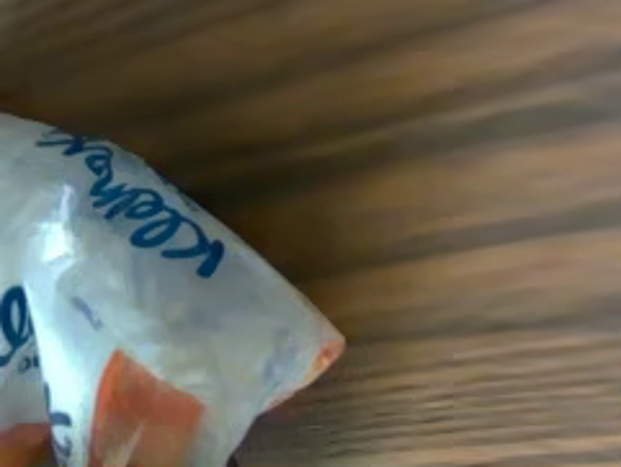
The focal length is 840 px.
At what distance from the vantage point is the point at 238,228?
0.09 metres

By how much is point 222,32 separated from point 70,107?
2.0 cm

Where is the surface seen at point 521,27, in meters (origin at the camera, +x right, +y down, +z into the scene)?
(0.017, -0.018, 0.076)

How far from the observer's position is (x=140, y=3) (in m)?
0.08

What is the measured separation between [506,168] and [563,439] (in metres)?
0.03

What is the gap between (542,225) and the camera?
3.27 inches

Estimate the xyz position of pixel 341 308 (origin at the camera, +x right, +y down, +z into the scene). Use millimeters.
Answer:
(3, 8, 91)

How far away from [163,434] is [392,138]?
3.5cm

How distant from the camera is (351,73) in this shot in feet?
0.27

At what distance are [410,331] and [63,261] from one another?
37mm

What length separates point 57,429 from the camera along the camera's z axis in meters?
0.07

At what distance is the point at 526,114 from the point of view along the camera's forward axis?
7.9 centimetres

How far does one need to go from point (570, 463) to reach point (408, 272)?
0.03 meters

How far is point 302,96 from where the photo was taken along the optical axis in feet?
0.27

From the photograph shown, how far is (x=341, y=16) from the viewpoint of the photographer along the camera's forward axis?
0.259 ft

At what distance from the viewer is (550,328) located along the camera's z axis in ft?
0.29

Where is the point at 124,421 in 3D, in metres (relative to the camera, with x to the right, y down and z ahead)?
(-0.015, 0.016, 0.069)

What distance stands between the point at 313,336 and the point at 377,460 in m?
0.02
